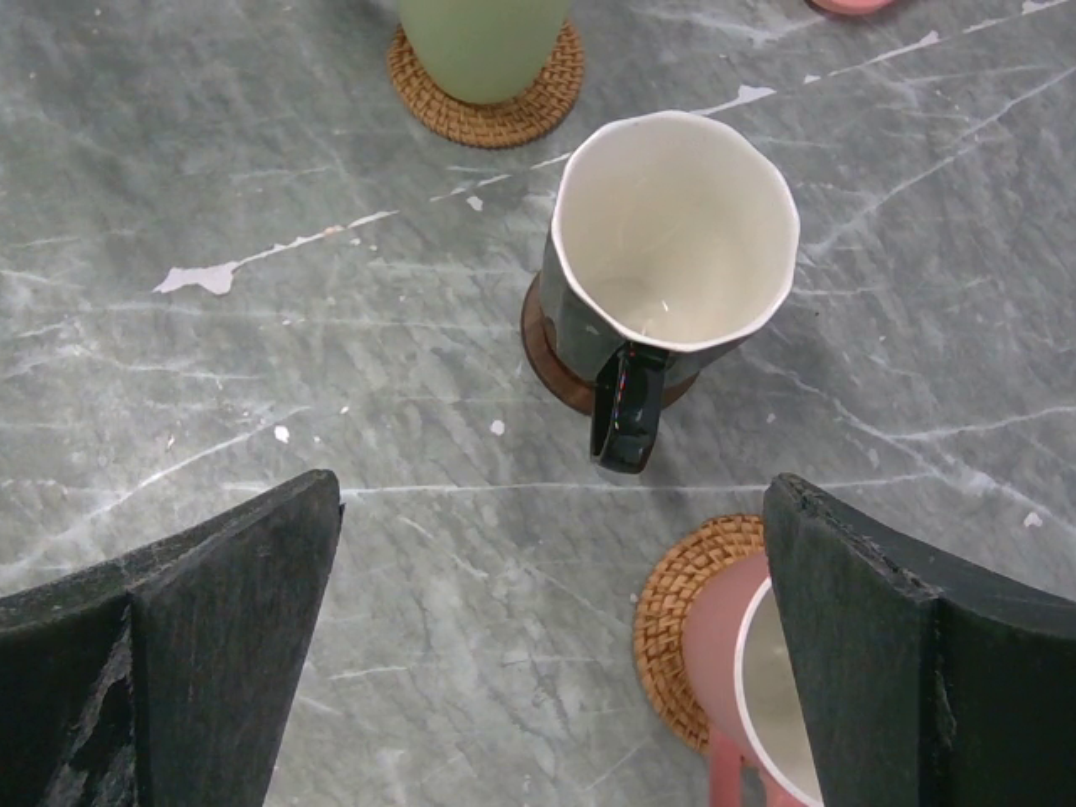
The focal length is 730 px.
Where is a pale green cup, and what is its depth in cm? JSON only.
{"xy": [483, 41], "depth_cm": 30.5}
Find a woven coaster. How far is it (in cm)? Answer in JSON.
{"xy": [503, 125], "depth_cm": 36.4}
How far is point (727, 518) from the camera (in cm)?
33.6
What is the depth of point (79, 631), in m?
0.074
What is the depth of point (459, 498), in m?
0.325
